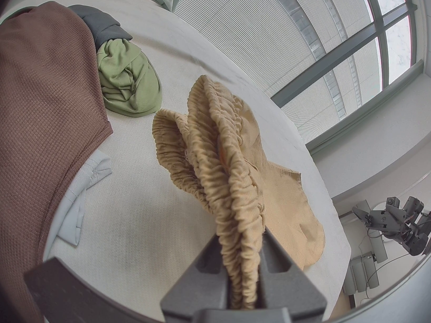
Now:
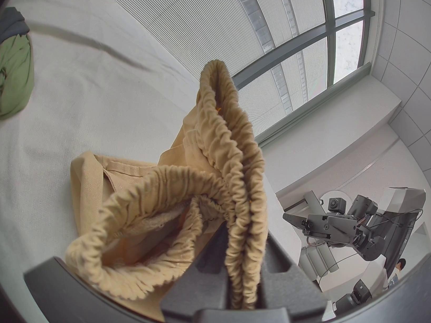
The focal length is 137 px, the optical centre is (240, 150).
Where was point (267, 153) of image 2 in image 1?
[322, 158]
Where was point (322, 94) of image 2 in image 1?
[378, 96]
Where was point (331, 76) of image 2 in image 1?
[386, 76]
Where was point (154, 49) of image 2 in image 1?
[225, 62]
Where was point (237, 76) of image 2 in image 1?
[293, 83]
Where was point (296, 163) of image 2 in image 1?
[352, 169]
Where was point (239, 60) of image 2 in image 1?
[296, 66]
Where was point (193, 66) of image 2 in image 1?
[254, 75]
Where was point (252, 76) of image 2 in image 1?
[309, 81]
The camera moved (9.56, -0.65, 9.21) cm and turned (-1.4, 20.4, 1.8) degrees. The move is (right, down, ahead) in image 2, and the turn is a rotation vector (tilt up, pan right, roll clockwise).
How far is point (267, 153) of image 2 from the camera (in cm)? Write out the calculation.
Same point in image 1: (322, 158)
Lens distortion: too large to triangulate
Depth ≈ 206.3 cm
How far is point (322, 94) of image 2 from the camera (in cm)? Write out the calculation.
Same point in image 1: (378, 96)
Lens distortion: too large to triangulate
Depth ≈ 180.1 cm
